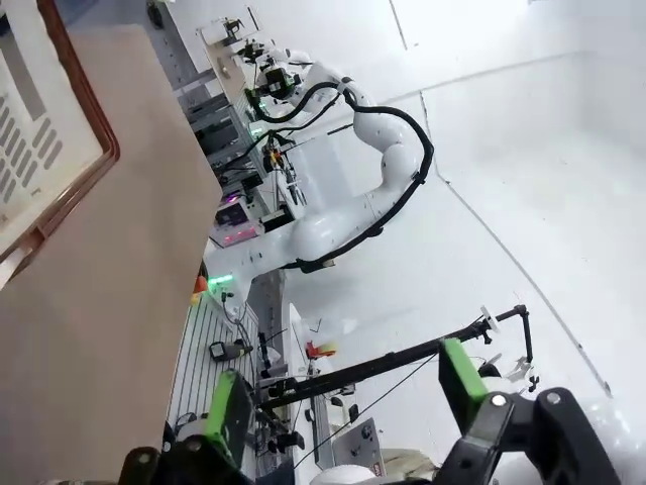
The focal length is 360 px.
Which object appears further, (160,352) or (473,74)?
(473,74)

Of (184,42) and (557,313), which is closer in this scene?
(557,313)

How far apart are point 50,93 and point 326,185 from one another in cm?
233.7

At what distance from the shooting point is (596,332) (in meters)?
1.90

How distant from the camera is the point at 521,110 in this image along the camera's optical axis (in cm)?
328.3

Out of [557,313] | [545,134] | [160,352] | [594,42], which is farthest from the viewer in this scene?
[545,134]

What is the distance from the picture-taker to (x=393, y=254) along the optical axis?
3.21 meters

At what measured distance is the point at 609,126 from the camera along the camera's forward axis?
288.8 centimetres

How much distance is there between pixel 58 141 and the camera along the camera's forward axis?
0.23 meters

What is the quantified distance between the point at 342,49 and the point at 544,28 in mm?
2087

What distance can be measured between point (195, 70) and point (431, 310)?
311.2 centimetres

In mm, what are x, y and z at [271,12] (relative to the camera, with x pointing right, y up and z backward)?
(-540, 2282, -2784)

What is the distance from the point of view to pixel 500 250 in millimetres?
2731

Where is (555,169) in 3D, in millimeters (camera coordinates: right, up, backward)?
(2204, 901, -3020)

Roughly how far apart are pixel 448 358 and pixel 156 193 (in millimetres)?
695

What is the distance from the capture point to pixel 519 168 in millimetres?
3243

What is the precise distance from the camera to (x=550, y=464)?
0.08 meters

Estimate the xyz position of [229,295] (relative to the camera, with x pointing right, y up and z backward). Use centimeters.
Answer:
(-29.1, -9.9, -103.0)

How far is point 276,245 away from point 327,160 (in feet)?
5.21

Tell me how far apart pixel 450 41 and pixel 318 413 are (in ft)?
11.06

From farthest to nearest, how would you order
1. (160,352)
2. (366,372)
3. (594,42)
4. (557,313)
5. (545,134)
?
(545,134) > (594,42) > (557,313) > (366,372) > (160,352)

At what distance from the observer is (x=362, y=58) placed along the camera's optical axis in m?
3.09

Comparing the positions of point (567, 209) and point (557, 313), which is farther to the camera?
point (567, 209)
